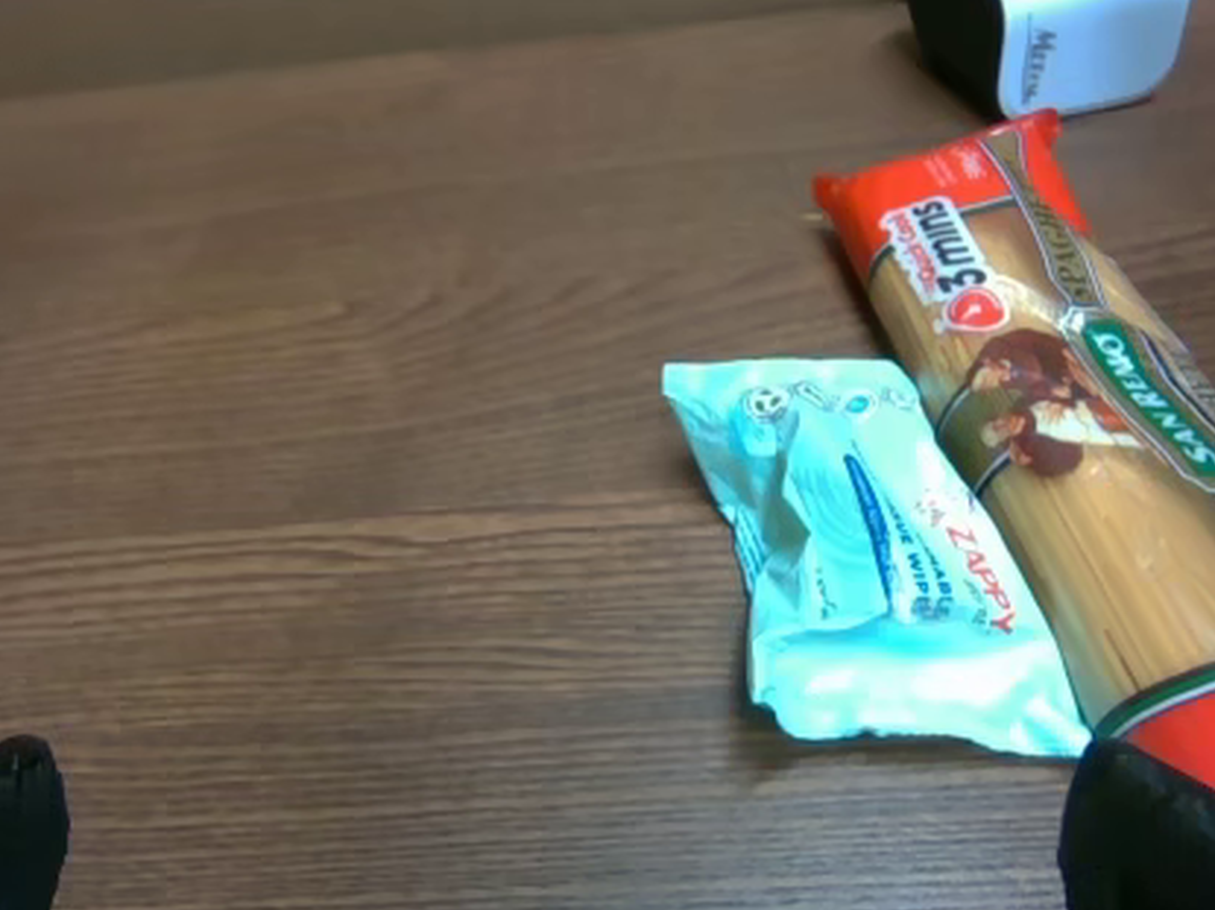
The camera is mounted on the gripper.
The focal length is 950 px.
the teal packet real width	65 millimetres.
camera depth of the teal packet	235 millimetres.
